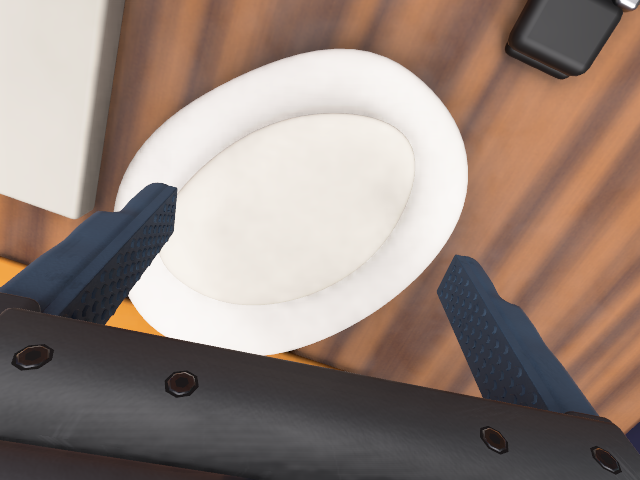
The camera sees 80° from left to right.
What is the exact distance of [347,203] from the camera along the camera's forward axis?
18.1 centimetres

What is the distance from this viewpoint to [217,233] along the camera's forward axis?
0.644 feet

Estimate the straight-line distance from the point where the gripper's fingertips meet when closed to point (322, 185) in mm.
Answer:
38

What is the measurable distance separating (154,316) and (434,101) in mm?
216

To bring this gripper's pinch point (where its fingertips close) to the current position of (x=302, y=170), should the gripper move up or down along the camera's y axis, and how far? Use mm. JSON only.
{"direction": "up", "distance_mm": 34}

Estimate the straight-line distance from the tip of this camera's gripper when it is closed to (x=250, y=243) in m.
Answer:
0.05

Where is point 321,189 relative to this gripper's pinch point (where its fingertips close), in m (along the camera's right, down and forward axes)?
(0.002, -0.025, 0.027)

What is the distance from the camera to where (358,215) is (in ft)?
0.60

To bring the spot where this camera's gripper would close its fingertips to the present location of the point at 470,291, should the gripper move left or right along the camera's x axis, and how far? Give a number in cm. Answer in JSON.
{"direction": "right", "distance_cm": 5.6}

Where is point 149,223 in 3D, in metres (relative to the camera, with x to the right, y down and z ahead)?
(-0.053, -0.005, 0.119)

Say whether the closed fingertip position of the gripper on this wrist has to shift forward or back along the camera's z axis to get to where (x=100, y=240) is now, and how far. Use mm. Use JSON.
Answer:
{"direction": "back", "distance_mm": 52}

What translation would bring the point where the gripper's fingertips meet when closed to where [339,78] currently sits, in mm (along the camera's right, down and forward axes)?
(11, -80, 34)

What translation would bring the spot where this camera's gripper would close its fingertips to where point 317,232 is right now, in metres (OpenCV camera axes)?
(0.000, -0.005, 0.034)

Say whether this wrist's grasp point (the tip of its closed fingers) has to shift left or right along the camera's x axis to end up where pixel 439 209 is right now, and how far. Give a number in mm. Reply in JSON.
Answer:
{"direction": "right", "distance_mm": 65}

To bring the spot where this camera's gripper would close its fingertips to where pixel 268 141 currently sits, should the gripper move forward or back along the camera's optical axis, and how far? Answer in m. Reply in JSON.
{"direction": "forward", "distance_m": 0.027}

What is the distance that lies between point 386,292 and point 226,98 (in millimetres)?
141

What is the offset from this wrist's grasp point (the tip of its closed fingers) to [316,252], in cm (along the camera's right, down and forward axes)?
(0.0, 0.5, 3.9)

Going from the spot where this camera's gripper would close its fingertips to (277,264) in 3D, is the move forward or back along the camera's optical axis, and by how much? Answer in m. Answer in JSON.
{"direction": "forward", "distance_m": 0.044}

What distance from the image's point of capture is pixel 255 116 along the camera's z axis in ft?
0.64

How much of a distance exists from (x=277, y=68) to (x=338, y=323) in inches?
5.95
